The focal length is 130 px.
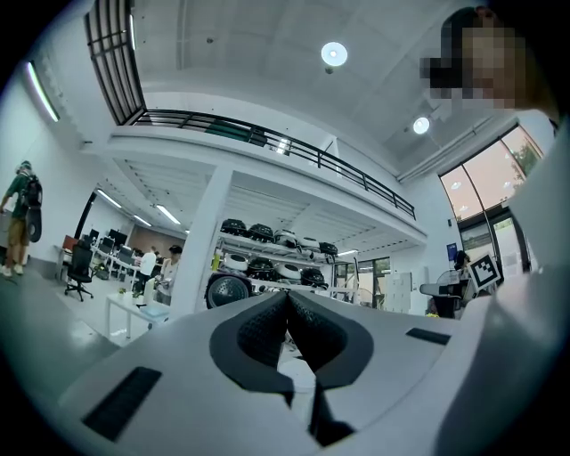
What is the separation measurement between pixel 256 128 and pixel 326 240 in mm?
3699

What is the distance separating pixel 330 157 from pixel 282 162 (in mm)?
1480

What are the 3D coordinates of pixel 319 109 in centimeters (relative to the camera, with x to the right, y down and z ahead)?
(97.6, -338.0, 308.1)

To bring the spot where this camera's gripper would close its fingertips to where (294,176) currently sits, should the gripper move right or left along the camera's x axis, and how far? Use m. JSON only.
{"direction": "right", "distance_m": 0.122}

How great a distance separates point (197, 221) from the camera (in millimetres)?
1244

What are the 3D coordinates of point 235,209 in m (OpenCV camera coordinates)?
(-1.201, -0.421, 3.154)

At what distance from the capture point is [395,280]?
3510 millimetres

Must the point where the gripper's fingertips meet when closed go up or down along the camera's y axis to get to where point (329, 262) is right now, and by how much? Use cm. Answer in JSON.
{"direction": "down", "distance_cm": 40.9}

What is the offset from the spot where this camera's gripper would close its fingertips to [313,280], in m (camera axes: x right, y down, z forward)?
(0.340, 0.611, 1.496)

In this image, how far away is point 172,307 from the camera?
0.918 metres

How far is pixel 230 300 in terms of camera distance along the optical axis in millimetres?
721

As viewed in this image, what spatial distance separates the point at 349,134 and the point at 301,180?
294.7cm

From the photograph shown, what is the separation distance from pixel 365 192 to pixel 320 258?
1525mm

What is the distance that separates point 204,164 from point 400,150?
638.5 centimetres

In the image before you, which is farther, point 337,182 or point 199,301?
point 337,182

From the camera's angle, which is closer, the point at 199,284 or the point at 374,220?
the point at 199,284

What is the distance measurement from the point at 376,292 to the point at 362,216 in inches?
163.90

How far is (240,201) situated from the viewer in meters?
2.811

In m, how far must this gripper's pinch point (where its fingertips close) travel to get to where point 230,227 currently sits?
1.442

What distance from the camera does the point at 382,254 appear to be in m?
4.597

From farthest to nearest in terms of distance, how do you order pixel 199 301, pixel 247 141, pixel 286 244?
pixel 247 141, pixel 286 244, pixel 199 301

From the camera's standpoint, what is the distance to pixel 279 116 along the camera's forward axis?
3.905 meters

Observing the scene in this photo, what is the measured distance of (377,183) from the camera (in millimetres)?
3027

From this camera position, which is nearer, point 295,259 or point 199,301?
point 199,301

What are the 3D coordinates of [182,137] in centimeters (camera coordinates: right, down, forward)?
(-139.6, -121.6, 136.9)

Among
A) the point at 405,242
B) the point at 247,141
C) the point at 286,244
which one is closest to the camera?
the point at 286,244

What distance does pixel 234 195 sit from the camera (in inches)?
102.51
